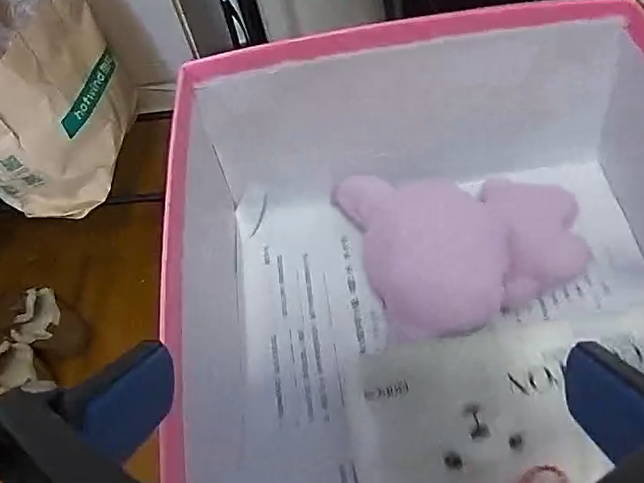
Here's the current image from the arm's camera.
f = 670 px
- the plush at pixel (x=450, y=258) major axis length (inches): 4
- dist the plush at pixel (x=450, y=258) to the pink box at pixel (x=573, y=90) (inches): 4
